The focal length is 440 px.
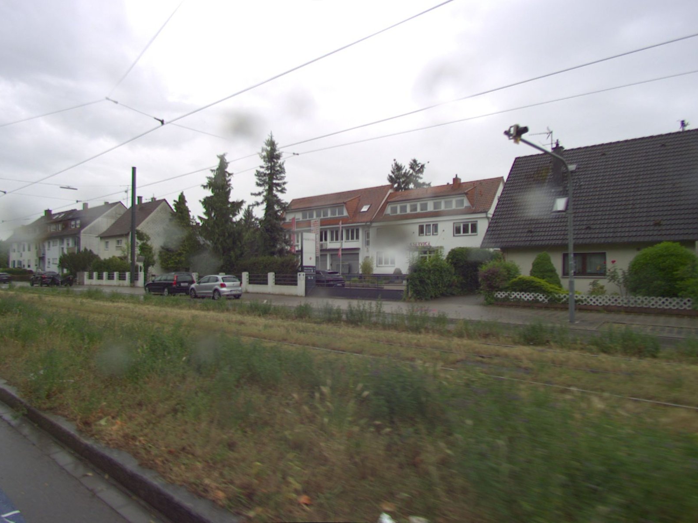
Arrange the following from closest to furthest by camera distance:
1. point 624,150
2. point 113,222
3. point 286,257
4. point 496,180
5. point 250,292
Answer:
point 624,150, point 250,292, point 286,257, point 496,180, point 113,222

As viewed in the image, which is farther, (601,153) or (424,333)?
(601,153)

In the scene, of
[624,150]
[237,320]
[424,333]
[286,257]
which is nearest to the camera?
[424,333]

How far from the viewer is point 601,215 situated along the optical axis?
2262cm

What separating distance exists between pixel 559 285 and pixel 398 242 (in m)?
31.1

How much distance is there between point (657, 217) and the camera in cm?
2093

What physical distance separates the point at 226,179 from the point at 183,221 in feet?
74.3

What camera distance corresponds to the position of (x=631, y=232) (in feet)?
68.8

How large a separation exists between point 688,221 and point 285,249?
22273 millimetres

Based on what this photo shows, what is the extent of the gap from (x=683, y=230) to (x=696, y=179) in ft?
11.6

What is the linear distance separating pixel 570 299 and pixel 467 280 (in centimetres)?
980

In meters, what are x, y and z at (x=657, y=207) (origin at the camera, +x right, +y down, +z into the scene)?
(14.37, -2.46, 21.38)

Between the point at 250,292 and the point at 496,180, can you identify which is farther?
the point at 496,180

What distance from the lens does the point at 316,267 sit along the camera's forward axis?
2941 centimetres

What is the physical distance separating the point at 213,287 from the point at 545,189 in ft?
66.0

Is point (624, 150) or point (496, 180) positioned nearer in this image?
point (624, 150)

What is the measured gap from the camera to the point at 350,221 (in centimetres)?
5624

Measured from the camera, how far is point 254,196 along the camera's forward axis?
32.3 metres

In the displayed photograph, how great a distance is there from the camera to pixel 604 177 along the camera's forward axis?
24.7 m

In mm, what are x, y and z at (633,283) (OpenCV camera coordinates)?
(12149, 941, 19569)

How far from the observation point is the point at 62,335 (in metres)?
8.07

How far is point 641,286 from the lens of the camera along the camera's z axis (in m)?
19.2

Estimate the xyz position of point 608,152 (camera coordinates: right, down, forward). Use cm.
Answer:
(1481, -608, 2599)
